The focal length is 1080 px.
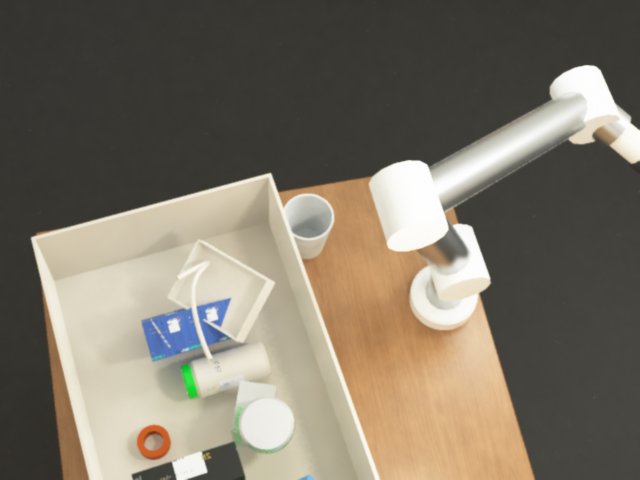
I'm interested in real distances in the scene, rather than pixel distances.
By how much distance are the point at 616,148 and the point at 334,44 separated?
1.362 m

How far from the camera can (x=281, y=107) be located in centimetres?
290.7

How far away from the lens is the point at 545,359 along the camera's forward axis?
2624mm

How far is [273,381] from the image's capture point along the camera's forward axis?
1806 mm

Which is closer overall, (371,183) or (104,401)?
(371,183)

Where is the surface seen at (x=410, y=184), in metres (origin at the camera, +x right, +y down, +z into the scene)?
(0.124, -0.076, 1.473)

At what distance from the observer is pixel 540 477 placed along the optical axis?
2497 millimetres

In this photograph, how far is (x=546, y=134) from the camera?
1655 millimetres

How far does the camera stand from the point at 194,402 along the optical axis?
1785mm

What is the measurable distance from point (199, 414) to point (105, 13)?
159.9 centimetres

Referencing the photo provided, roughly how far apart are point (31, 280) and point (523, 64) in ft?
4.756

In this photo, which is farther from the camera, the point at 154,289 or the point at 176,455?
the point at 154,289

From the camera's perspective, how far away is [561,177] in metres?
2.849

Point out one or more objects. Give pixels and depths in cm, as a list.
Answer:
- box [184,329]: 173.2 cm
- cup [309,223]: 191.7 cm

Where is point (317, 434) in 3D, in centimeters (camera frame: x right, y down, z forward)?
(-0.4, 32.0, 177.0)

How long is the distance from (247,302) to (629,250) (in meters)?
1.378

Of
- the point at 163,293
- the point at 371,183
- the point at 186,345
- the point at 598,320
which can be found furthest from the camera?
the point at 598,320

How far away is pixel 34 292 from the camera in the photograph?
2645mm
